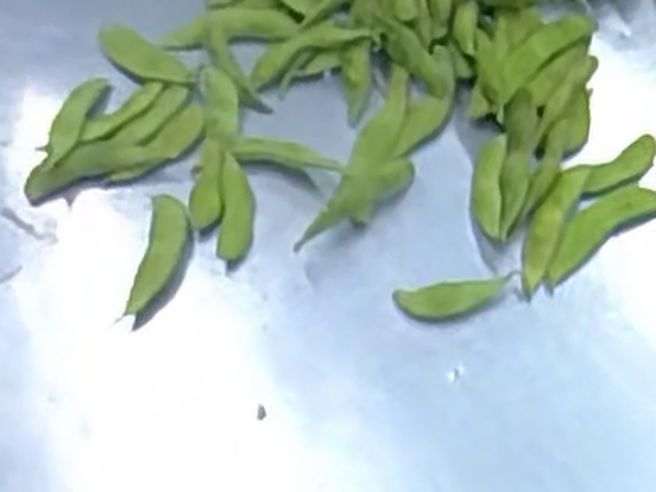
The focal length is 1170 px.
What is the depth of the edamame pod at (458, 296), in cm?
46.4
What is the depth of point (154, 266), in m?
0.46
